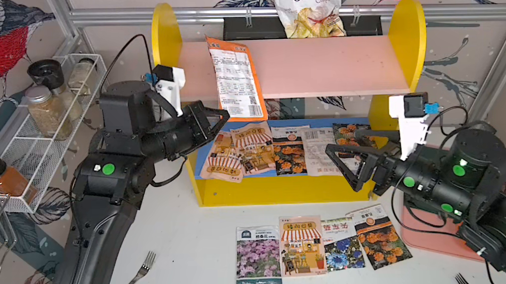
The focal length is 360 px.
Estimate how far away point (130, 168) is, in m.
0.458
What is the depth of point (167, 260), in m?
0.936
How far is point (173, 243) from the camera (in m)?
0.952
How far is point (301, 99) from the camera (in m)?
1.216
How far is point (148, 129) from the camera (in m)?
0.516
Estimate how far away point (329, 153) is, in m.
0.547
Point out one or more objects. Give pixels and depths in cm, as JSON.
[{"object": "silver lid spice jar", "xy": [47, 113], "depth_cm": 72.8}]
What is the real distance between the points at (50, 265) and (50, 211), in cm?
13.4
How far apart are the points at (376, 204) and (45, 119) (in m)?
0.836
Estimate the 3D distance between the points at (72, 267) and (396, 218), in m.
0.419
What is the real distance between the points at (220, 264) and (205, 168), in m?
0.249
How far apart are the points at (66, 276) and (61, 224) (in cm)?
63.0
